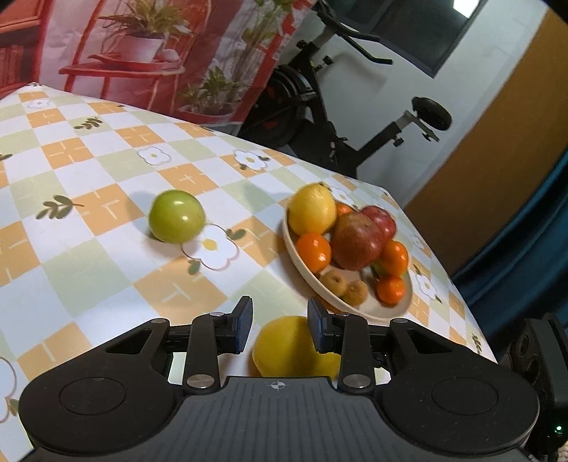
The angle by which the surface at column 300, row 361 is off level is 30°.
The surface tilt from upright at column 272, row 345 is 38°.
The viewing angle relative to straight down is 56°.
